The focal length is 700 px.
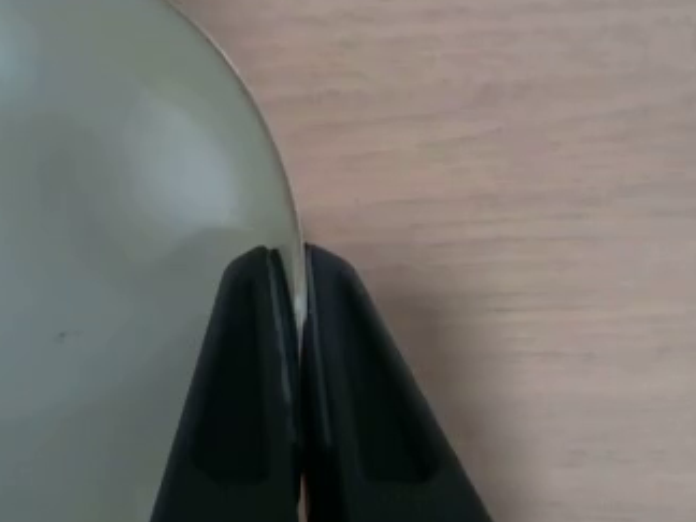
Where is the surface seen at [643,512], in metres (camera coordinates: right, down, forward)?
(0.050, 0.043, 0.128)

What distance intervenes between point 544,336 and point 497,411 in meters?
0.017

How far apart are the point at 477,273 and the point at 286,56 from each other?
63 mm

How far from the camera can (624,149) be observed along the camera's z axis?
15.2 cm

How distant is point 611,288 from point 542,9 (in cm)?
6.4

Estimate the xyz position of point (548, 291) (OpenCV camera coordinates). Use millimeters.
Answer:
(37, 6, 140)

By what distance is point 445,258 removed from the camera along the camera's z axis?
0.464 feet

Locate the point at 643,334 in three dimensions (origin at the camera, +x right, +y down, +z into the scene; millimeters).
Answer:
(53, 14, 138)

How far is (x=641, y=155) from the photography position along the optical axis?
151mm

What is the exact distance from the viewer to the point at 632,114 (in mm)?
155

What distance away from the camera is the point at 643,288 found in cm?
14.1

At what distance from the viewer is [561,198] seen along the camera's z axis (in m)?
0.147

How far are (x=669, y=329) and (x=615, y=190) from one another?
0.029 metres

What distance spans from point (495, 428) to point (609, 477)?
20 mm

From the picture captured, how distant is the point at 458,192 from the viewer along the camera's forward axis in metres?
0.146

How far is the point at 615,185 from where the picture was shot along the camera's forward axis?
149mm

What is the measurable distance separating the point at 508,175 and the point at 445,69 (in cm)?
2.7

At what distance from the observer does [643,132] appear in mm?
153
